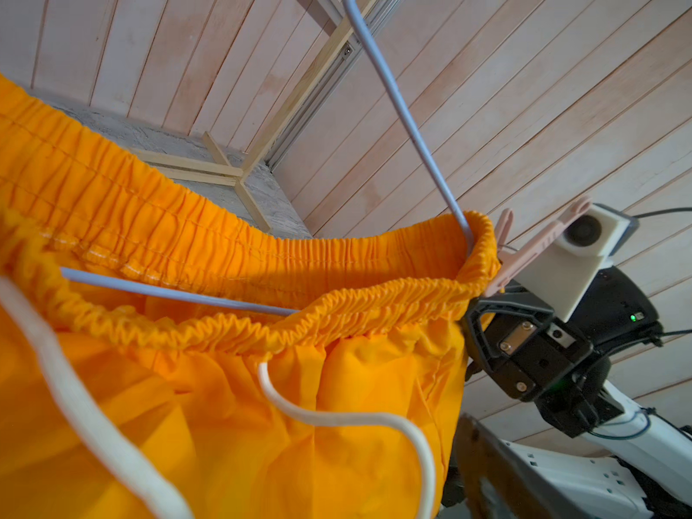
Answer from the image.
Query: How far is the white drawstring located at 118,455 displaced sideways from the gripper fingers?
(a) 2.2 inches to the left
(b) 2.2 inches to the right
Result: (a)
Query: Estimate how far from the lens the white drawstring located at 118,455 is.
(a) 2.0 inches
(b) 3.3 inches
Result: (b)
